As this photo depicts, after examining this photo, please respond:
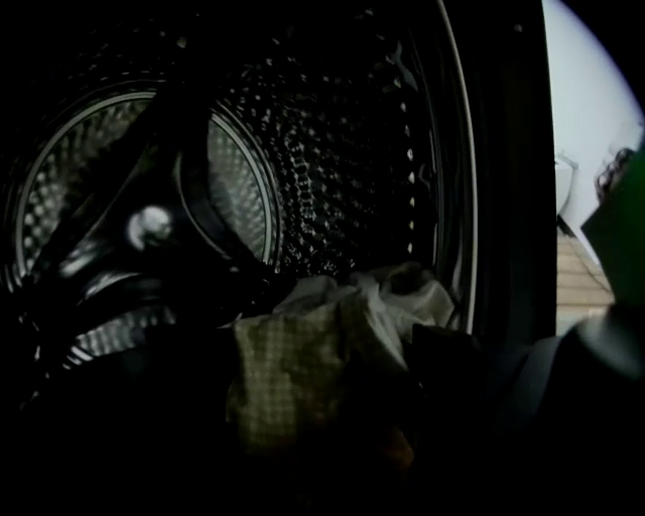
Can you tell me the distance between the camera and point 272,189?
0.30m
